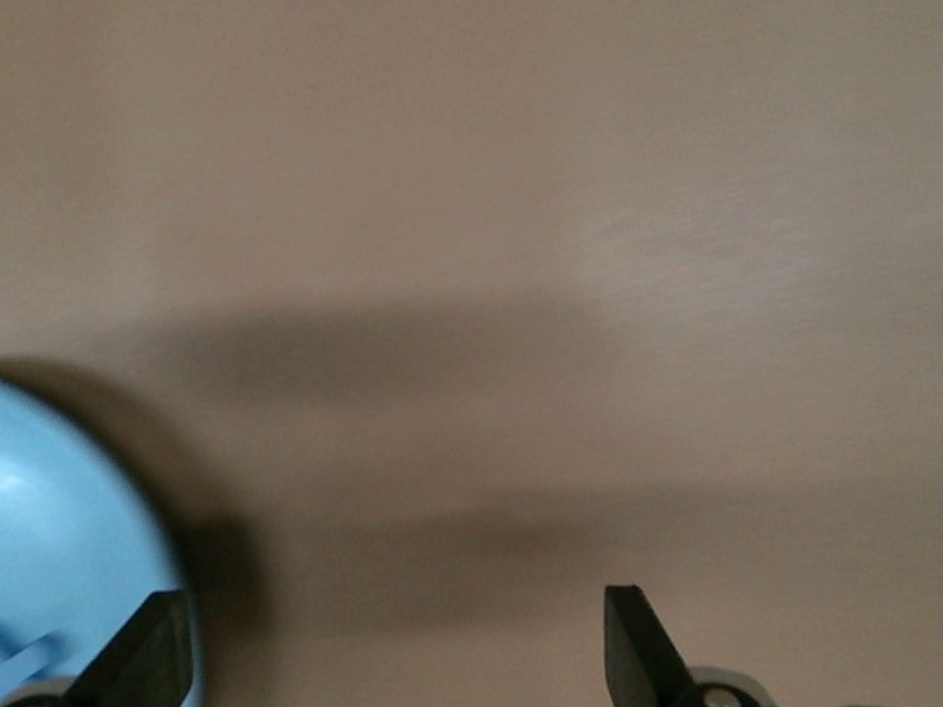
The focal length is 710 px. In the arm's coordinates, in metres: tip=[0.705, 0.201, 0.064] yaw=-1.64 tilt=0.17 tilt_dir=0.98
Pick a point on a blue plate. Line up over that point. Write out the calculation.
Blue plate: at (10, 547)
Spot straight below the gripper: (439, 520)
Error right in the image ≈ -0.150 m
Error up in the image ≈ -0.012 m
Image right, in the arm's axes = (cos(yaw), sin(yaw)) = (cos(-1.64), sin(-1.64)) = (-0.069, -0.998)
Image up, in the arm's axes = (-sin(yaw), cos(yaw)) = (0.998, -0.069)
Move = error right × image right + error up × image up = -0.150 × (-0.069, -0.998) + (-0.012) × (0.998, -0.069) = (-0.002, 0.151) m
Target = tip + move = (0.705, 0.201) + (-0.002, 0.151) = (0.703, 0.352) m
Distance to move = √((-0.002)² + 0.151²) = 0.151 m
Lined up before the move (within 0.02 m)? 0.151 ≥ 0.02, so no
